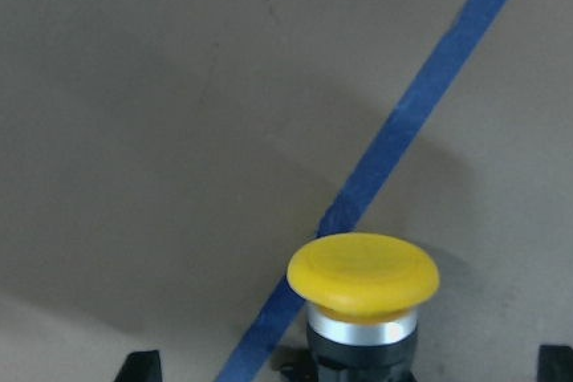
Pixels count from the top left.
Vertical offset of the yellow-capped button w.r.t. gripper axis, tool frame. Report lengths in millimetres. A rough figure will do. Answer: up: 26 mm
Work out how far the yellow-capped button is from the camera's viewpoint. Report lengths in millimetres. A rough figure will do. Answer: 151 mm
